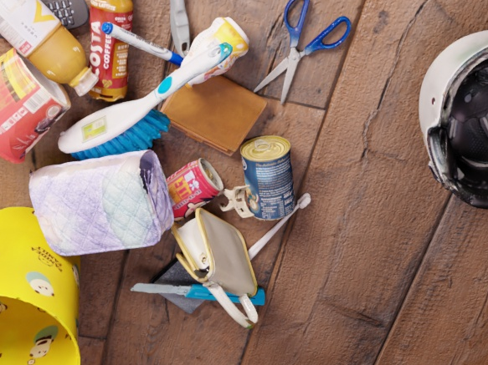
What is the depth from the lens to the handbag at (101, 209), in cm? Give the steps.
Edge pixels: (34, 214), (169, 194)
Real size across the view ≈ 19.6 cm
Size in the image = √((169 - 34)² + (214 - 194)²) = 136 px
Focal length ≈ 770 px
Distance from the camera = focal length × real size / size in the image = 770 × 19.6 / 136 = 111.0 cm
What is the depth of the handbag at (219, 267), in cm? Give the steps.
Edge pixels: (171, 229), (257, 318)
Real size across the view ≈ 18.9 cm
Size in the image = √((257 - 171)² + (318 - 229)²) = 124 px
Distance from the camera = focal length × real size / size in the image = 770 × 18.9 / 124 = 117.4 cm
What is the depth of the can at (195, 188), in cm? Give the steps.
Edge pixels: (173, 211), (221, 179)
Real size across the view ≈ 8.9 cm
Size in the image = √((221 - 173)² + (211 - 179)²) = 58 px
Distance from the camera = focal length × real size / size in the image = 770 × 8.9 / 58 = 118.2 cm
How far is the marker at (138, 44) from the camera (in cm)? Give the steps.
Edge pixels: (101, 25), (181, 62)
Real size across the view ≈ 12.0 cm
Size in the image = √((181 - 101)² + (62 - 25)²) = 88 px
Distance from the camera = focal length × real size / size in the image = 770 × 12.0 / 88 = 105.0 cm
